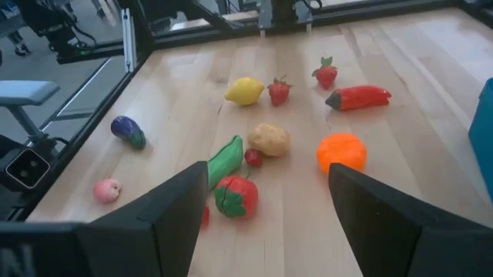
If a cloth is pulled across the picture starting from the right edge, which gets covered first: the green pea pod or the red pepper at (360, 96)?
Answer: The red pepper
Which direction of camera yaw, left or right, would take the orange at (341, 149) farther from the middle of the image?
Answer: Left
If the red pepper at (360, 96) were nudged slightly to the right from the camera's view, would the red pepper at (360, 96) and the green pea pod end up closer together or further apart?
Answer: Further apart
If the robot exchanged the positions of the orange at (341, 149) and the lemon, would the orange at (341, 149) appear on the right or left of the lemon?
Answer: Left
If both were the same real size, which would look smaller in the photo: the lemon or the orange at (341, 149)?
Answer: The lemon
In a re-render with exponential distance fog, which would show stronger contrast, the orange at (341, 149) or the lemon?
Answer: The orange
